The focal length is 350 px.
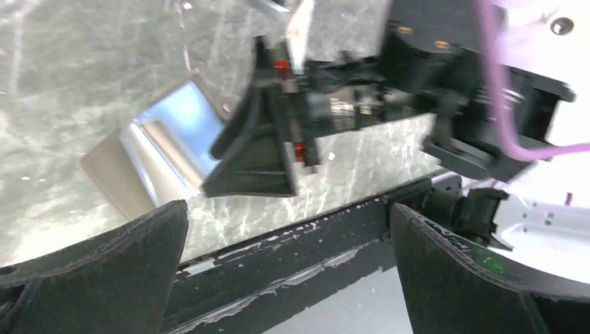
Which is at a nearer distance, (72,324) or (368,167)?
(72,324)

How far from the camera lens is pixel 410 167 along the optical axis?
1.862ft

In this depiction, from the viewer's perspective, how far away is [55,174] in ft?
0.985

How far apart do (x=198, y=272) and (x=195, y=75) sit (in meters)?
0.209

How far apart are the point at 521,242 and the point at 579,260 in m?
0.060

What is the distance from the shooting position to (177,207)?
14.0 centimetres

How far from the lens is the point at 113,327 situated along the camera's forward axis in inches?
3.64

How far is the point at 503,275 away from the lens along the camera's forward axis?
7.4 cm

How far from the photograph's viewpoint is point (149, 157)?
1.109ft

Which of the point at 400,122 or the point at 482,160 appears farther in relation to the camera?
the point at 400,122

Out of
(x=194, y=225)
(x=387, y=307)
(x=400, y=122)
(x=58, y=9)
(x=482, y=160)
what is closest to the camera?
(x=482, y=160)

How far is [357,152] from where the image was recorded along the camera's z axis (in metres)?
0.497

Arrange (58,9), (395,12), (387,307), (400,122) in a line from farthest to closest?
(387,307) → (400,122) → (58,9) → (395,12)

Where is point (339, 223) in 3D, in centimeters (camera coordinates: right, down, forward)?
(6.3, 7.9, 49.3)

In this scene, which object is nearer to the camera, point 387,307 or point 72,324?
point 72,324

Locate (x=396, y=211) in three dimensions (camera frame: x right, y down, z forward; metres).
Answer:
(0.041, 0.018, 0.140)

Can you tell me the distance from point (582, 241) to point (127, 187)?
1.572ft

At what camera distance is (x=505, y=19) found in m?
0.199

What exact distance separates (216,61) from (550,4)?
496mm

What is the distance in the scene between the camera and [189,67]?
13.85 inches

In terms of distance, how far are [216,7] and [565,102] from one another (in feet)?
1.040

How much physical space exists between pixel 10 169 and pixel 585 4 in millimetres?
687

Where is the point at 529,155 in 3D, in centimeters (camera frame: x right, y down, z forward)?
(15.3, -0.7, 22.4)
